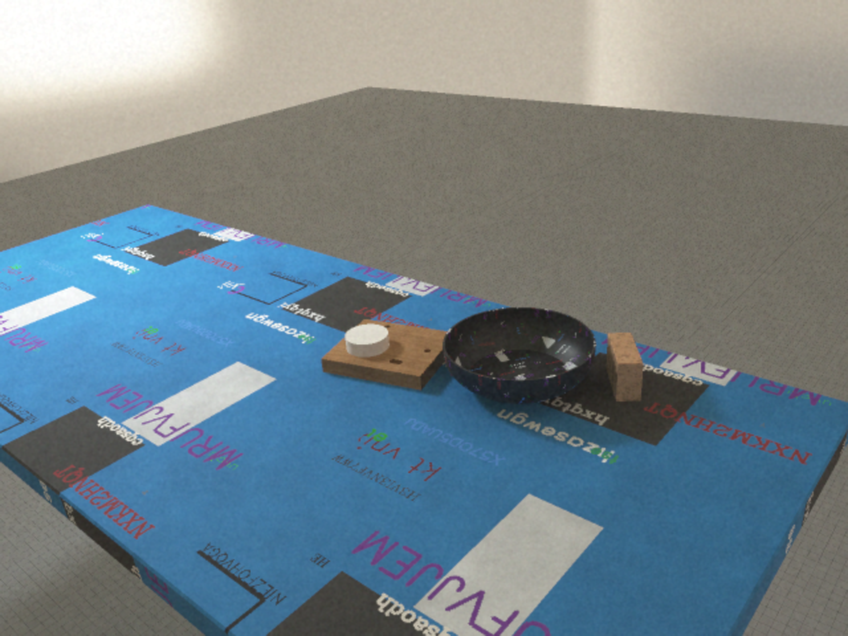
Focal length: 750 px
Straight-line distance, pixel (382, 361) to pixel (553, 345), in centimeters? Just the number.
18.5
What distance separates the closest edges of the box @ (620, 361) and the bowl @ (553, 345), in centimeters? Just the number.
1.5
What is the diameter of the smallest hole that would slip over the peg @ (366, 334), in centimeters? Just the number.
4.7
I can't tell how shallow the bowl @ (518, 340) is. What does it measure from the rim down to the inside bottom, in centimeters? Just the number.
4.0
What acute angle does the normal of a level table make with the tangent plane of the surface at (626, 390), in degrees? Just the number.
0
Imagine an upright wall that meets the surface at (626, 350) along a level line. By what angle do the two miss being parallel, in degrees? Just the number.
90
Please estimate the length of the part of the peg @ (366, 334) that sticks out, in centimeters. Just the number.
1.6
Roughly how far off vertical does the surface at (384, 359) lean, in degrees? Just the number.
87
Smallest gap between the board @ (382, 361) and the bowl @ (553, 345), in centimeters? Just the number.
1.7
